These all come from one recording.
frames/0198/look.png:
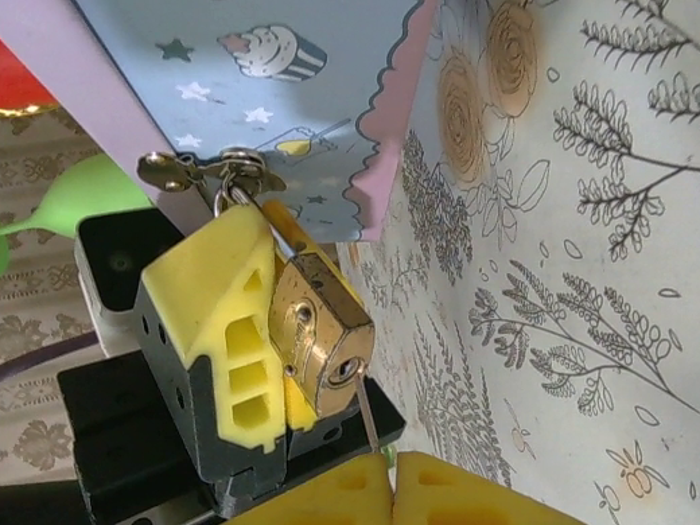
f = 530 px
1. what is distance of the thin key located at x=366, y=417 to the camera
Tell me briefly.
That's 17.1 centimetres.
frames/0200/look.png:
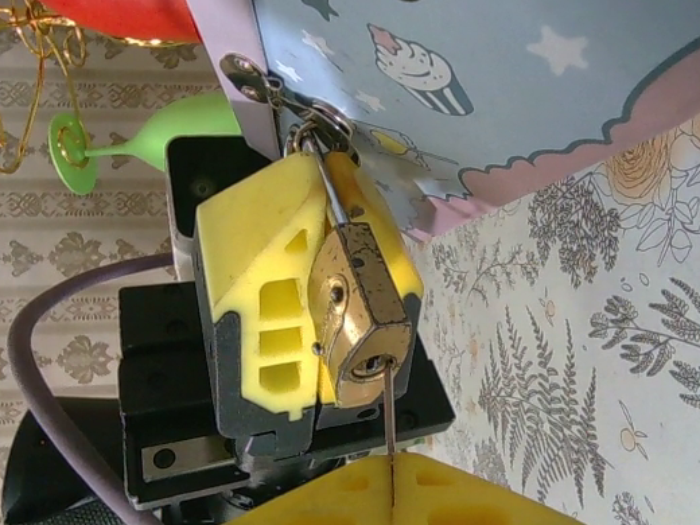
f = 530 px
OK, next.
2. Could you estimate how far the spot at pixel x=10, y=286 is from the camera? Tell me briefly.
I'd estimate 73.3 centimetres.
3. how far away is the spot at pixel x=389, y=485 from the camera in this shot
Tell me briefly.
Approximately 7.6 centimetres.
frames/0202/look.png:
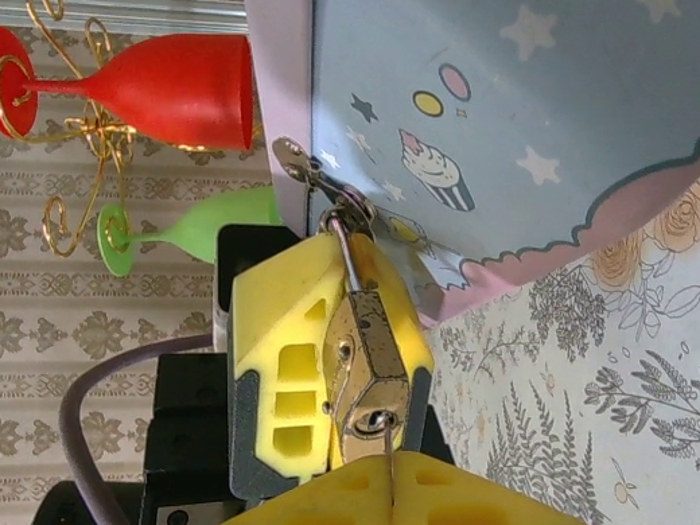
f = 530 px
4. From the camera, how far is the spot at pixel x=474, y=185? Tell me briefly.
That's 9.5 centimetres.
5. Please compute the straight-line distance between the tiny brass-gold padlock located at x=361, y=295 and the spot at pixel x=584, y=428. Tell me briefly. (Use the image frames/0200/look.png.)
Straight line: 16.0 centimetres.
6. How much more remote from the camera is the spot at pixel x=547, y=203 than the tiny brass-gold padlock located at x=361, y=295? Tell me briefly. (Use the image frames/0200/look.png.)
14.6 centimetres behind.
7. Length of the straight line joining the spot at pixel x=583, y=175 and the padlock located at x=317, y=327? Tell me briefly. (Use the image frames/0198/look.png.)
About 6.4 centimetres.
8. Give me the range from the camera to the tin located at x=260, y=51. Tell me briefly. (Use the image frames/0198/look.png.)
10.1 centimetres from the camera.
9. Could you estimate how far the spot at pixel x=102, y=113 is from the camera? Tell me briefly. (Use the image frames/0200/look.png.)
Approximately 72.4 centimetres.
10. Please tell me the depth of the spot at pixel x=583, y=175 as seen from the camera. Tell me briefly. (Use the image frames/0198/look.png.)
Close to 10.3 centimetres.
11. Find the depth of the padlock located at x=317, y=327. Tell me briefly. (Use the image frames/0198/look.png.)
Looks like 11.5 centimetres.
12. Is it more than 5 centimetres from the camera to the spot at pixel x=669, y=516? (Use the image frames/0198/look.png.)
yes
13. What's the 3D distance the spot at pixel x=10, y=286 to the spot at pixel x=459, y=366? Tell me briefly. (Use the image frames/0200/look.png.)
About 64.0 centimetres, straight-line.
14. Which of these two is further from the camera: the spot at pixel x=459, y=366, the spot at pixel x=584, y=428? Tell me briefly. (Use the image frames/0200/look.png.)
The farther one is the spot at pixel x=459, y=366.
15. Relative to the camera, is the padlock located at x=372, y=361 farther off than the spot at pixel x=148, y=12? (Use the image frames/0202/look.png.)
no
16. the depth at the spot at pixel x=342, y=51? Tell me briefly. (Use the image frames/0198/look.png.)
The spot at pixel x=342, y=51 sits about 10.0 centimetres away.
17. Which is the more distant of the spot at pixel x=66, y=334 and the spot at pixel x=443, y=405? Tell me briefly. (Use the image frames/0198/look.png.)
The spot at pixel x=66, y=334 is more distant.
